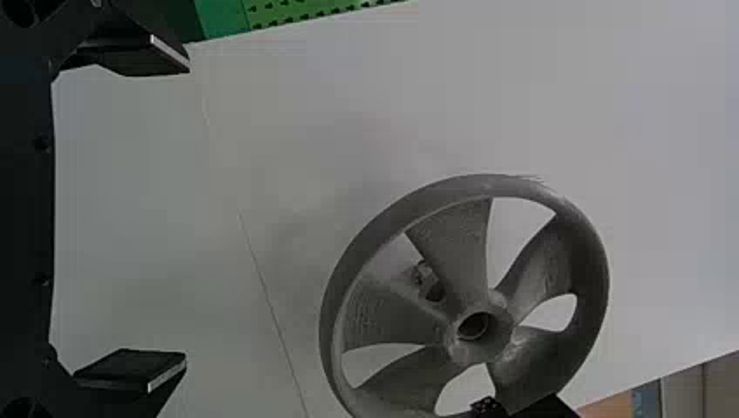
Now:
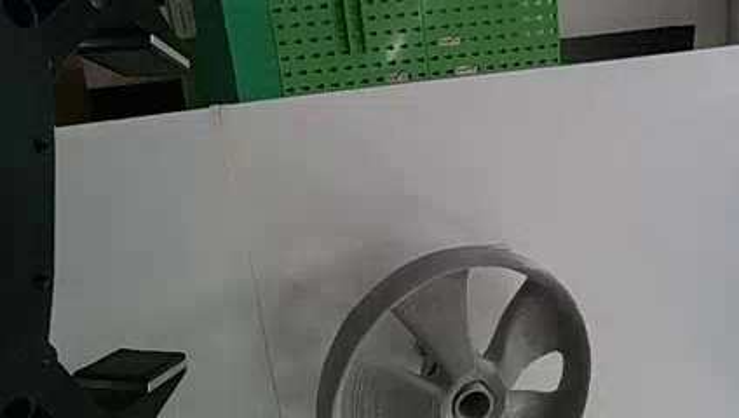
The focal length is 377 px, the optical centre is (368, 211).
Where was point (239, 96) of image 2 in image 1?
[204, 33]
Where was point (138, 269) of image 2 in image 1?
[124, 224]
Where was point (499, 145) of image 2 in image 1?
[480, 65]
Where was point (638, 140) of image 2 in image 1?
[622, 49]
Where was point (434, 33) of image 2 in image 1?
out of view
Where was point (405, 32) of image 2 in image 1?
out of view
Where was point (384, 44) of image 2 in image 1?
out of view
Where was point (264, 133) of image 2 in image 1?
[235, 70]
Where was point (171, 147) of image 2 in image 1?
[139, 93]
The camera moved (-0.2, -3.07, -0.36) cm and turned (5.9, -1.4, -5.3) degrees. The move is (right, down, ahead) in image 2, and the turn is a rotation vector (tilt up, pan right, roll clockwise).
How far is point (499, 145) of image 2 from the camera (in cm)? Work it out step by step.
In image 1: (480, 65)
Lens distortion: small
Without the rotation = (480, 65) rotated by (-5.9, 1.4, 5.3) degrees = (497, 118)
Parallax in y = 118 - 145 = -27 px
Pixels from centre = 118 - 211 = -93 px
Depth = (focal length * move down - pixels from centre * move ahead) / parallax = (377 * (-3.07) - (-93) * (-0.36)) / (-27) = (-1157.39 - 33.48) / (-27) = -1190.87 / (-27) = 44.1 cm
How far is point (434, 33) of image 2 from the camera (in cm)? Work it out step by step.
In image 1: out of view, so can't triangulate
Depth by eye ≈ 120.0 cm
